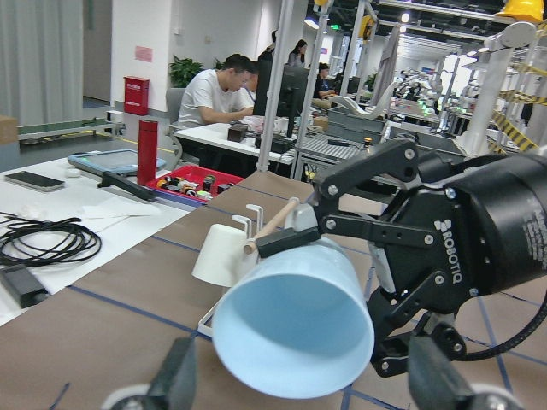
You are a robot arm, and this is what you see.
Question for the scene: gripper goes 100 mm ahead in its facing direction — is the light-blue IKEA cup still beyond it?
No.

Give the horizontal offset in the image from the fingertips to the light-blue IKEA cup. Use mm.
left 2

